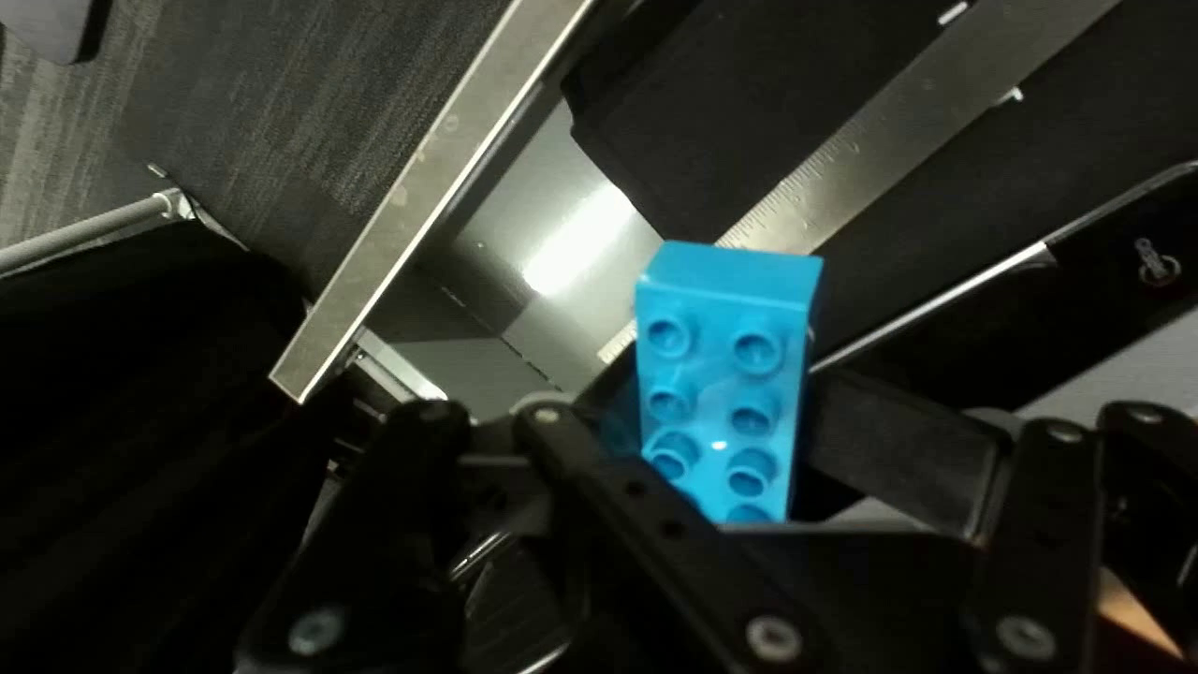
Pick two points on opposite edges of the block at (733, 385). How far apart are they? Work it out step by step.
Actual size ≈ 3.2 cm
Edges: (636, 372), (801, 395)
Size in pixels = √((801 - 636)² + (395 - 372)²) = 167 px
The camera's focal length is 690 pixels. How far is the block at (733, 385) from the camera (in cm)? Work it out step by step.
Depth = focal length · actual size / size in pixels = 690 · 3.2 / 167 = 13.2 cm
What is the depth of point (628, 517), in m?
0.088
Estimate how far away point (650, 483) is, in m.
0.095
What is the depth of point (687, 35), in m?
0.221
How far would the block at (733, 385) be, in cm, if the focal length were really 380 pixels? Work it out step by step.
Depth = focal length · actual size / size in pixels = 380 · 3.2 / 167 = 7.3 cm
